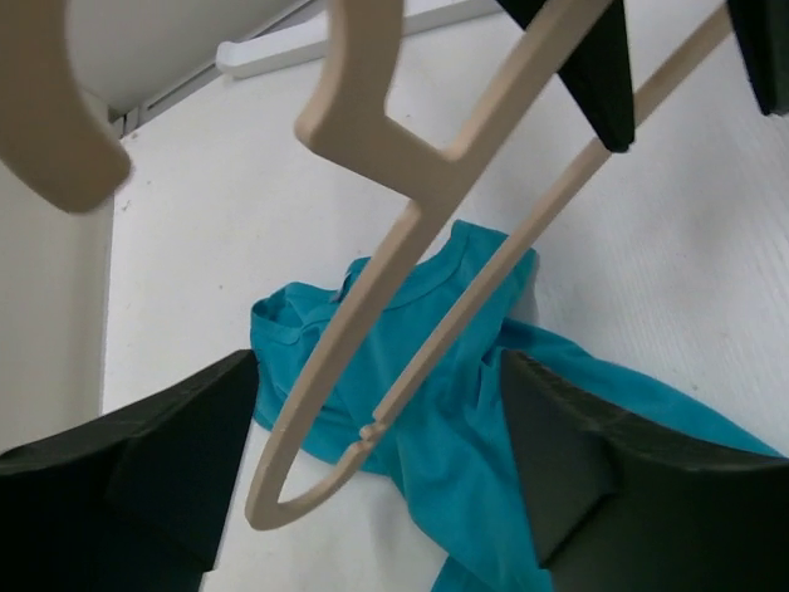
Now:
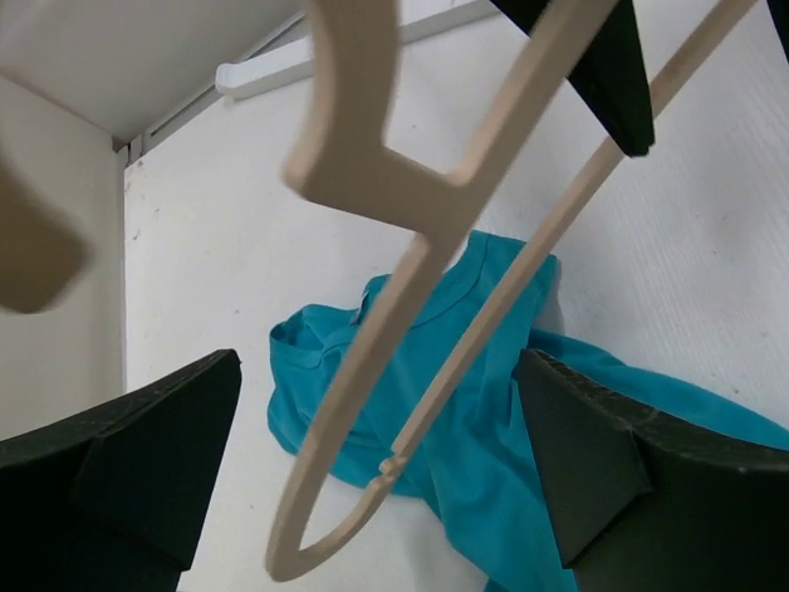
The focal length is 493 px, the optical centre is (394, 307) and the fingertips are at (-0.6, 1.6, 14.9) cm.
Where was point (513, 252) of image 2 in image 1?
[495, 243]
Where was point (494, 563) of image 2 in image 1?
[453, 540]
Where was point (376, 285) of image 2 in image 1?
[358, 266]
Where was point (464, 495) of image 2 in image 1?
[428, 472]
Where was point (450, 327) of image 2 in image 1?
[428, 311]
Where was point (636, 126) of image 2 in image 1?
[619, 126]
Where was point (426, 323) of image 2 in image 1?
[404, 306]
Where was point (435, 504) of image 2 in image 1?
[400, 480]
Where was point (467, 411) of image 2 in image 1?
[438, 392]
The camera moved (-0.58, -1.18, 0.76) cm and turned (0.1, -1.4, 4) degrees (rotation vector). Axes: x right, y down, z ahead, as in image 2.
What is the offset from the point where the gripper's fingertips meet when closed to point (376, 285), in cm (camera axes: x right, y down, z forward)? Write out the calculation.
Same point in image 1: (358, 266)
Lens distortion: small
Corrected for the turn = (358, 266) rotated by (-0.1, 1.4, -4) degrees = (367, 269)
Parallax in y = 269 - 285 = -16 px
Pixels from centre = 269 - 307 = -38 px
Depth = (focal length * move down - pixels from centre * move ahead) / parallax = (493 * (-1.18) - (-38) * 0.76) / (-16) = (-581.74 - (-28.88)) / (-16) = -552.86 / (-16) = 34.6 cm
Right of the camera = (x - centre x) * depth / focal length = (376 - 394) * 34.6 / 493 = -1.3 cm
Down from the camera = (y - centre y) * depth / focal length = (285 - 307) * 34.6 / 493 = -1.5 cm
Offset = (right, down, depth) - fingertips = (-1.3, -1.5, 34.6) - (-0.6, 1.6, 14.9) = (-0.7, -3.1, 19.7) cm
Would closing now pinch that exact spot? no
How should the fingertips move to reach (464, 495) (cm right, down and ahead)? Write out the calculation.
Same point in image 1: (428, 472)
Lens distortion: small
Corrected for the turn = (428, 472) rotated by (-0.1, 1.4, -4) degrees = (452, 470)
Parallax in y = 470 - 495 = -25 px
Pixels from centre = 470 - 307 = 163 px
Depth = (focal length * move down - pixels from centre * move ahead) / parallax = (493 * (-1.18) - 163 * 0.76) / (-25) = (-581.74 - 123.88) / (-25) = -705.62 / (-25) = 28.2 cm
Right of the camera = (x - centre x) * depth / focal length = (464 - 394) * 28.2 / 493 = 4.0 cm
Down from the camera = (y - centre y) * depth / focal length = (495 - 307) * 28.2 / 493 = 10.8 cm
Offset = (right, down, depth) - fingertips = (4.0, 10.8, 28.2) - (-0.6, 1.6, 14.9) = (4.6, 9.2, 13.3) cm
Would closing now pinch that exact spot? no
